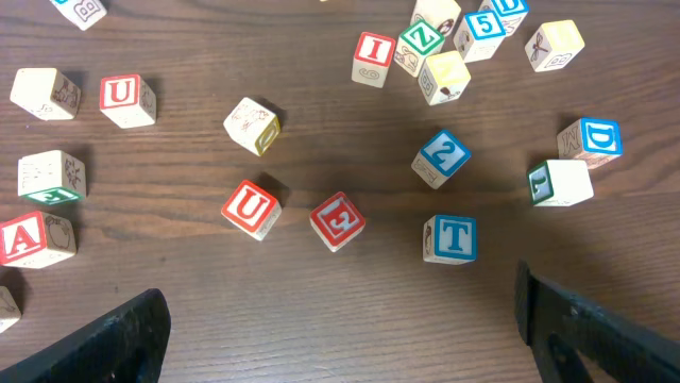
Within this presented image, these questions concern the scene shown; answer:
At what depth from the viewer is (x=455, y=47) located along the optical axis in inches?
12.99

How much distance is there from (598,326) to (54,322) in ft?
1.04

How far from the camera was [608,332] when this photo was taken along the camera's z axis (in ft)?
0.21

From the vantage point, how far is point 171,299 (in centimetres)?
25.2

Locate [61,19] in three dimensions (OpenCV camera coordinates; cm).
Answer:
(-26.5, -16.4, 32.9)

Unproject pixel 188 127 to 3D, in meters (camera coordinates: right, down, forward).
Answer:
(-0.127, -0.054, 0.296)

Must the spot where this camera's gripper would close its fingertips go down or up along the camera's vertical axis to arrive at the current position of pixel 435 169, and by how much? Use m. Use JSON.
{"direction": "up", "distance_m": 0.050}

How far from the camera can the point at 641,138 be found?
30.7 cm

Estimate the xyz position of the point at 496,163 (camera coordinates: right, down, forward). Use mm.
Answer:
(137, -23, 294)

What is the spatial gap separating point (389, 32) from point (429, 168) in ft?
0.51

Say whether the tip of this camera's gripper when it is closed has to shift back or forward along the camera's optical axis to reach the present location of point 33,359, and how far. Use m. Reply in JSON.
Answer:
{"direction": "back", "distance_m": 0.038}

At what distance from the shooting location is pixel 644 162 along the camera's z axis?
300mm

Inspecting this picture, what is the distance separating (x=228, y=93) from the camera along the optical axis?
0.31 m

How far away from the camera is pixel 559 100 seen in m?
0.32

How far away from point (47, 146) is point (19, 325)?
0.14 meters

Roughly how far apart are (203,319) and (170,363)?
0.04 metres

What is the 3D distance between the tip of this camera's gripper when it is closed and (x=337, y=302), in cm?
16.8

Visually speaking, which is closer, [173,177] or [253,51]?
[173,177]

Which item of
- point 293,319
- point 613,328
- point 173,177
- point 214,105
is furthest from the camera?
point 214,105

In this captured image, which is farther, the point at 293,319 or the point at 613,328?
the point at 293,319

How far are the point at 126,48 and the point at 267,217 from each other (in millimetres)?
225

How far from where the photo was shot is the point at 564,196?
254 millimetres

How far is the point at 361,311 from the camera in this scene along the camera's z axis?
0.25 meters

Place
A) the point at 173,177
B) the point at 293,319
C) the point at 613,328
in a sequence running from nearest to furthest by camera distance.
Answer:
the point at 613,328 < the point at 293,319 < the point at 173,177

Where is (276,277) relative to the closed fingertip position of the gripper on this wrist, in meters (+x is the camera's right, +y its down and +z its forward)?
(-0.045, 0.031, 0.165)

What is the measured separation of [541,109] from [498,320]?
19.2cm

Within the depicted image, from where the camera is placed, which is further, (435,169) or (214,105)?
(214,105)
